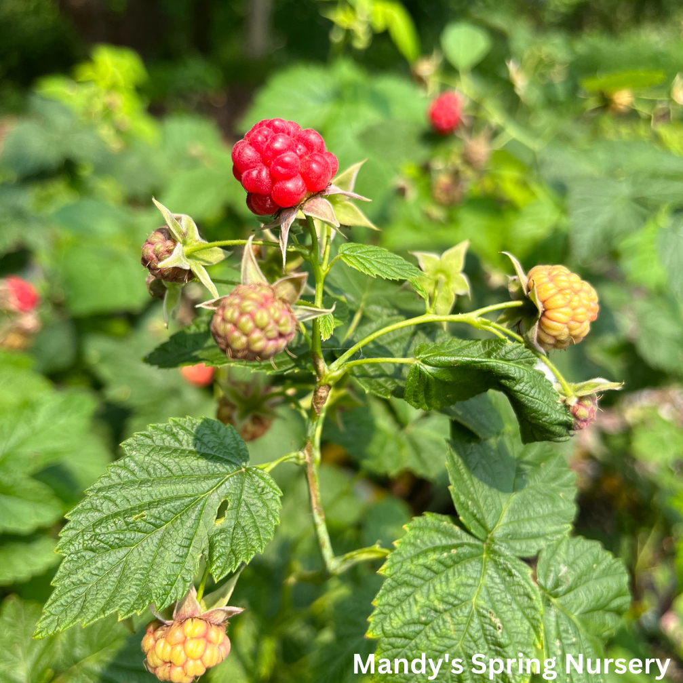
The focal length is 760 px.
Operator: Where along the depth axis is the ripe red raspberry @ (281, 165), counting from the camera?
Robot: 13.4 centimetres.
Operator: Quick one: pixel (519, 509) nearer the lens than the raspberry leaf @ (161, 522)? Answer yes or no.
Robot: No.
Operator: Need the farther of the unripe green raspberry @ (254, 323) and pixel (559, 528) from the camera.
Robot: Pixel (559, 528).
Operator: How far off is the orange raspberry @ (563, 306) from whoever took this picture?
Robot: 14.9 centimetres.
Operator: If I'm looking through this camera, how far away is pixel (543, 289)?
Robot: 15.2 centimetres.
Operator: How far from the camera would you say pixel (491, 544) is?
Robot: 16.5 centimetres.
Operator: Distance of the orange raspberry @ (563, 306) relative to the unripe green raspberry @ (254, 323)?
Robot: 6.2 centimetres.
